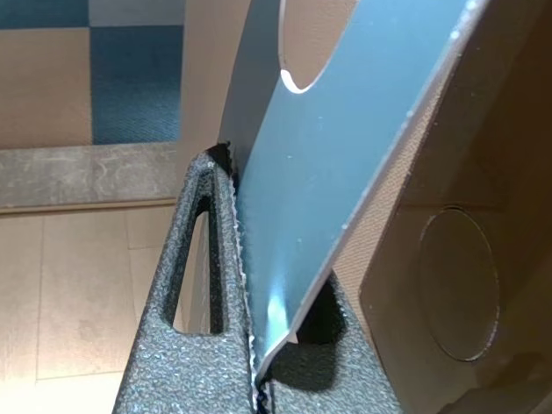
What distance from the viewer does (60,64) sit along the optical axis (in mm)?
1789

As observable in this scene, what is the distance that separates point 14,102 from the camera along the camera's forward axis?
161.6 centimetres

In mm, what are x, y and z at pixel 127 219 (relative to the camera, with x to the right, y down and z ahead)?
(-369, 31, 1357)

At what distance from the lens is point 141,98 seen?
1.720 metres

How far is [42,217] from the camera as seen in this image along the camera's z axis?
1.312 metres

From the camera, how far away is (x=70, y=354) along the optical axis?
1082mm

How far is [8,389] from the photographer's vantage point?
1009 mm

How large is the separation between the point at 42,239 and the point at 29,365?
0.329 m

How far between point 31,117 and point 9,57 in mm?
362

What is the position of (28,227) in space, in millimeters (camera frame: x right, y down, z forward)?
(-597, 50, 1287)

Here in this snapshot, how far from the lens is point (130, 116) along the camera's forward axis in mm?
1646

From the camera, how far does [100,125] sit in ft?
5.223

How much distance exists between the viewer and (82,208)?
4.427ft

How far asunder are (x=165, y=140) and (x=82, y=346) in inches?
26.92

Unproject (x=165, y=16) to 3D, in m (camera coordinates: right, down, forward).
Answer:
(-0.427, -0.731, 2.109)

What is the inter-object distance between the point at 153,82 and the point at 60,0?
0.686m
